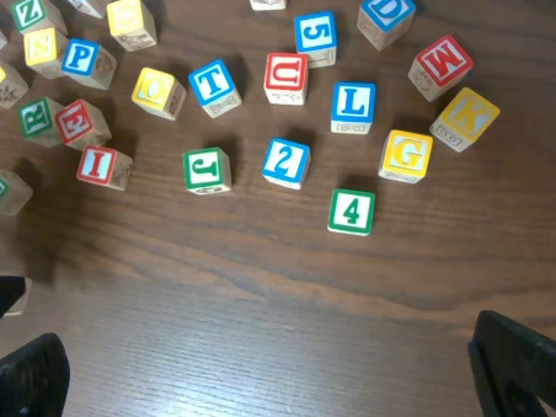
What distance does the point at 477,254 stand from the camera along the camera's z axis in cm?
30.7

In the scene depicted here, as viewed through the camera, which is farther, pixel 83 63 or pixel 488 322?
pixel 83 63

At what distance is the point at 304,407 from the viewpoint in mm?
309

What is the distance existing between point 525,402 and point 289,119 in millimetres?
278

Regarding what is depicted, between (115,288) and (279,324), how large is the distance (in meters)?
0.14

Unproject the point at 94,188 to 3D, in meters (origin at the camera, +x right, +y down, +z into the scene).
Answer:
(-0.165, -0.018, 0.348)

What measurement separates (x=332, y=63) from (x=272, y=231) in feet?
0.48

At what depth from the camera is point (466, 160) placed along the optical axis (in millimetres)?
315

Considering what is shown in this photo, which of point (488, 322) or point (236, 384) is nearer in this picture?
point (488, 322)

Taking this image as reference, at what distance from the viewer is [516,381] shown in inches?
3.23

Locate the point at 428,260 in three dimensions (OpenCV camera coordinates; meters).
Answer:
(0.115, 0.039, 0.310)

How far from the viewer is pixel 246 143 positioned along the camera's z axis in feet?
1.10

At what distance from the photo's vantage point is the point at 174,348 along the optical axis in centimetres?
32.5

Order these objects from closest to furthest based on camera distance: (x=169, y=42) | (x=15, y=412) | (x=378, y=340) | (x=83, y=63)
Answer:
(x=15, y=412) < (x=378, y=340) < (x=83, y=63) < (x=169, y=42)

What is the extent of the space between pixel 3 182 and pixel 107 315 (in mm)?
144

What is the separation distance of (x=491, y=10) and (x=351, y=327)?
275 millimetres

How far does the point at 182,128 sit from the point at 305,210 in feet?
0.42

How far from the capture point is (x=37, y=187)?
1.164 ft

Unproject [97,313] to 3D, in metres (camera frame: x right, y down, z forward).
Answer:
(-0.156, 0.090, 0.336)

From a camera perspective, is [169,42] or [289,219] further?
[169,42]

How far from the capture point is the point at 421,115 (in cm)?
32.2

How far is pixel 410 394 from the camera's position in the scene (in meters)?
0.30

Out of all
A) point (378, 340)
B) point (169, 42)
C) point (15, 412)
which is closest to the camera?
point (15, 412)
